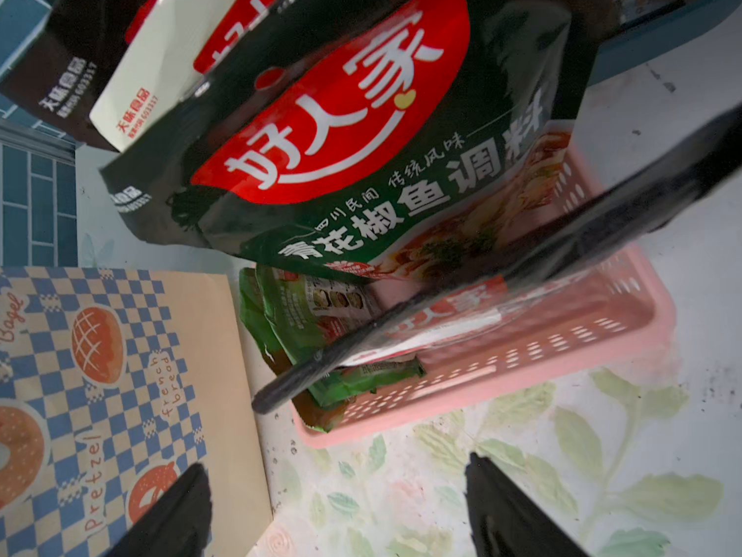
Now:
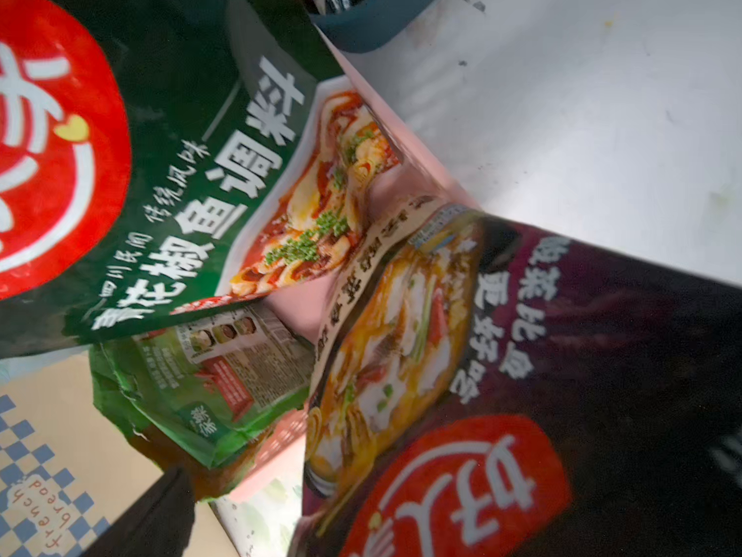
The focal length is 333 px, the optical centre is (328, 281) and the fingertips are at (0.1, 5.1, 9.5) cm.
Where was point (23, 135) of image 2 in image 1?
[377, 93]
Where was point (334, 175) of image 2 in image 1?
[514, 197]
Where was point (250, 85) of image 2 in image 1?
[523, 107]
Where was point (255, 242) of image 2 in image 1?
[428, 230]
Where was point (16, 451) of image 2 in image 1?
[158, 327]
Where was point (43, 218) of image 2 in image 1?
[335, 155]
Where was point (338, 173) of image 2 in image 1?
[516, 197]
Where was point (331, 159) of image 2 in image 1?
[520, 183]
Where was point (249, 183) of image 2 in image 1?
[466, 180]
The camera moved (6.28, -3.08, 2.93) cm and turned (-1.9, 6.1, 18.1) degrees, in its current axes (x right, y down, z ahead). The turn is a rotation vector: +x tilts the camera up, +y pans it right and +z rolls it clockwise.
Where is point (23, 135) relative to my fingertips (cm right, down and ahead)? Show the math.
Match in image 1: (377, 93)
Lens distortion: small
Corrected for the turn = (377, 93) rotated by (1.9, -6.1, -18.1) degrees = (279, 78)
Parallax in x = 279 − 23 = 256 px
Pixels from centre = 279 − 328 = -49 px
Depth = (focal length × move right − pixels from centre × move ahead) ÷ parallax = (333 × 6.28 − (-49) × 2.93) ÷ 256 = (2091.24 − (-143.57)) ÷ 256 = 2234.81 ÷ 256 = 8.7 cm
Right of the camera ≈ -8.0 cm
Down from the camera ≈ -3.6 cm
From the fingertips = (right, down, depth) − fingertips = (-8.0, -3.6, 8.7) − (0.1, 5.1, 9.5) = (-8.1, -8.7, -0.8) cm
Between the fingers? no
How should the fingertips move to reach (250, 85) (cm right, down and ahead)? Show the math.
Match in image 1: (523, 107)
Lens distortion: small
Corrected for the turn = (523, 107) rotated by (1.9, -6.1, -18.1) degrees = (420, 56)
Parallax in x = 420 − 250 = 170 px
Pixels from centre = 420 − 328 = 92 px
Depth = (focal length × move right − pixels from centre × move ahead) ÷ parallax = (333 × 6.28 − 92 × 2.93) ÷ 170 = (2091.24 − 269.56) ÷ 170 = 1821.68 ÷ 170 = 10.7 cm
Right of the camera ≈ -2.5 cm
Down from the camera ≈ -5.9 cm
From the fingertips = (right, down, depth) − fingertips = (-2.5, -5.9, 10.7) − (0.1, 5.1, 9.5) = (-2.6, -11.0, 1.2) cm
Between the fingers? no
